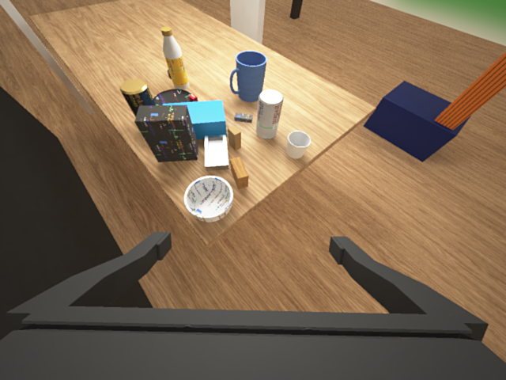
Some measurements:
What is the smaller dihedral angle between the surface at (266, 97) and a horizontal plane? 1°
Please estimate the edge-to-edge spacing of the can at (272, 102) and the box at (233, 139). 70 mm
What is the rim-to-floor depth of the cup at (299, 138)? 45 mm
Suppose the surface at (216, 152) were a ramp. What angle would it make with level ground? 0°
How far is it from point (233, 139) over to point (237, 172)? 121 mm
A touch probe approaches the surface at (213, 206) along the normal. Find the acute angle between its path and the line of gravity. 0°
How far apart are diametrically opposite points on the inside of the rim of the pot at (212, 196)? 97 mm
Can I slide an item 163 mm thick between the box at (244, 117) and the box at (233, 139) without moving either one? no
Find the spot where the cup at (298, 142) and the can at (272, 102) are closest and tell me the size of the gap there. 49 mm
